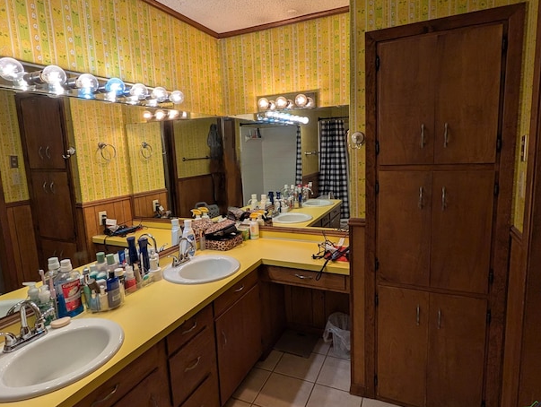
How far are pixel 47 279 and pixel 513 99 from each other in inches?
90.8

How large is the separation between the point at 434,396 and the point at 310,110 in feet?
6.84

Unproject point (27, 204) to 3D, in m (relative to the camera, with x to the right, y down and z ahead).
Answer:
(-1.18, 0.01, 1.60)

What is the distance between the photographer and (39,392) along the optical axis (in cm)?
104

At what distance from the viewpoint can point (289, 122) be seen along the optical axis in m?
2.66

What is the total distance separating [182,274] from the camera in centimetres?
204

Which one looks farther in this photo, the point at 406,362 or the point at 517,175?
the point at 406,362

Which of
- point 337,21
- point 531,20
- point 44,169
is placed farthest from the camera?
point 337,21

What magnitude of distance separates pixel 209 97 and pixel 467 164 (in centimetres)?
218

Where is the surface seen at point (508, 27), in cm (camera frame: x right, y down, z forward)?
(105, -78, 142)

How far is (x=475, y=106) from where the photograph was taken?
1.52m

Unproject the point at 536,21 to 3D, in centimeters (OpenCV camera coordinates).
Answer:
(105, -72, 126)

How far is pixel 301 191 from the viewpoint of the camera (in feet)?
8.80

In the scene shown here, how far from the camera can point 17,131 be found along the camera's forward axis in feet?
5.00

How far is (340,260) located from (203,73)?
2.00 metres

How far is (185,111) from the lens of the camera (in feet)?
8.87

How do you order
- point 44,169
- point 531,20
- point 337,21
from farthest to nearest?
point 337,21 > point 44,169 > point 531,20

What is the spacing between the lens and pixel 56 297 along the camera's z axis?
1495 mm

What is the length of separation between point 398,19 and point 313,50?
109cm

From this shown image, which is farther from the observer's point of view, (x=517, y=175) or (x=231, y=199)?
(x=231, y=199)

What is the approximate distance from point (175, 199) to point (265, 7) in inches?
64.1

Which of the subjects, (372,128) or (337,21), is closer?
(372,128)

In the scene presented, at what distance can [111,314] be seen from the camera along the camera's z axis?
5.04 ft
